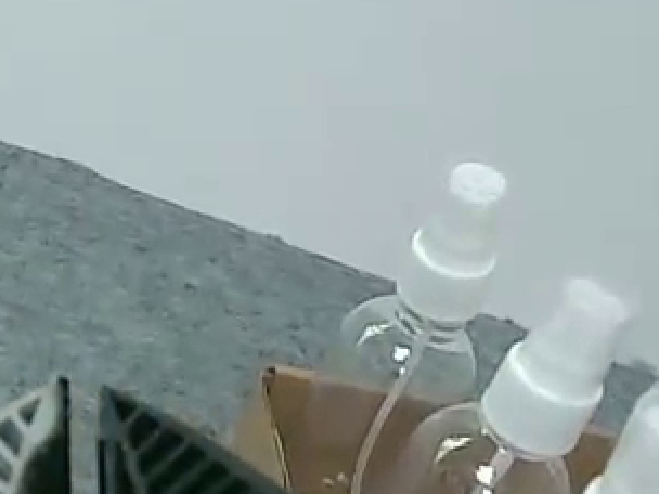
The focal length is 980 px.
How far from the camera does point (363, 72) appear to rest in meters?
0.507

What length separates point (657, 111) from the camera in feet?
1.686

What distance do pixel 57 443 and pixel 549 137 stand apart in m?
0.436

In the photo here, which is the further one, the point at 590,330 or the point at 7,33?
the point at 7,33

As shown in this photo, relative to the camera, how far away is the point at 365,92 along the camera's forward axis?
0.513 m

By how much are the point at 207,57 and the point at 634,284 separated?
0.266 meters

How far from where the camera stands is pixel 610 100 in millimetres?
512

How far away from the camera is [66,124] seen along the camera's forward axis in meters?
0.524

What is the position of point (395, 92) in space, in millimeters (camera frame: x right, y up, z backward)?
(33, 80, -513)

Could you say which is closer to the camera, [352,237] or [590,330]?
[590,330]

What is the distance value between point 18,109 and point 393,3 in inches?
8.18

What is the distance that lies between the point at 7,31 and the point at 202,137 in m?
0.118

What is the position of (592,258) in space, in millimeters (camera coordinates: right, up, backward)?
(141, -7, -561)

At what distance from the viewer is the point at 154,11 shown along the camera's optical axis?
0.494 m

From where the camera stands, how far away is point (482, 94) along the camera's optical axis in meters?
0.513

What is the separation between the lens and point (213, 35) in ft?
1.632

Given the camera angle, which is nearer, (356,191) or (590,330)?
(590,330)

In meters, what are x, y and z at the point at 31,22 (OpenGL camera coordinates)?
(-0.155, 0.118, -0.498)

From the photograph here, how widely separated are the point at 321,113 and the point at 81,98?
5.10 inches

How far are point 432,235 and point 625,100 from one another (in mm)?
268

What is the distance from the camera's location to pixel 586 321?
239mm
